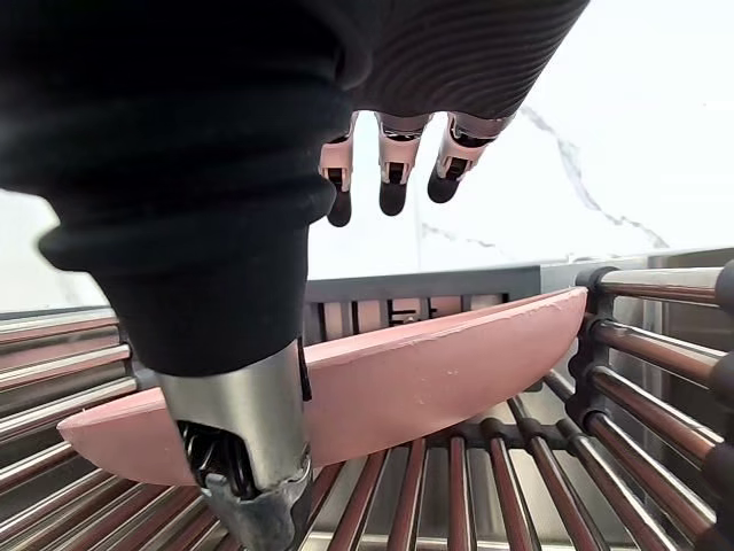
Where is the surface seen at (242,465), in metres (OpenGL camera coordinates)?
(-0.020, -0.031, -0.062)

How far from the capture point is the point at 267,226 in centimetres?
4.7

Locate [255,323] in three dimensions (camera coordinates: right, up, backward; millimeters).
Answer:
(-15, -5, -52)

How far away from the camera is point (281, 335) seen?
0.056 metres

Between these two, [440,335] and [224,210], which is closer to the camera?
[224,210]

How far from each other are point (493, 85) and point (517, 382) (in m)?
0.096

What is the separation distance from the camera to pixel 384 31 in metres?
0.063

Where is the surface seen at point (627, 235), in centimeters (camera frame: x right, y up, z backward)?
(28.5, 5.6, -36.8)

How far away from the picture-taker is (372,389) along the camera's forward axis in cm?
10.8

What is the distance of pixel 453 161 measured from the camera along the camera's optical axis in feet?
0.458

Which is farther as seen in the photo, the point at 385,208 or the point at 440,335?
the point at 385,208

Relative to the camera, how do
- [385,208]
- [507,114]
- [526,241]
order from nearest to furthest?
[507,114] → [385,208] → [526,241]

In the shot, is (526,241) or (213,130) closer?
(213,130)

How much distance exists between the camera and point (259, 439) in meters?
0.061

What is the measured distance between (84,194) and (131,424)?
0.086 metres

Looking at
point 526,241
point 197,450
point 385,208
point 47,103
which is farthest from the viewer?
point 526,241

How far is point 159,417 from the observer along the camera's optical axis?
0.333ft

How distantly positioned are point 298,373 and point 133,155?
4.4 cm

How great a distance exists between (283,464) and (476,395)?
78 millimetres

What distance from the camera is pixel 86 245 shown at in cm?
4.3

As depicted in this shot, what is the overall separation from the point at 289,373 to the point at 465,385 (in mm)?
75

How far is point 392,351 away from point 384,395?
0.052 feet

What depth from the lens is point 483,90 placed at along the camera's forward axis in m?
0.080
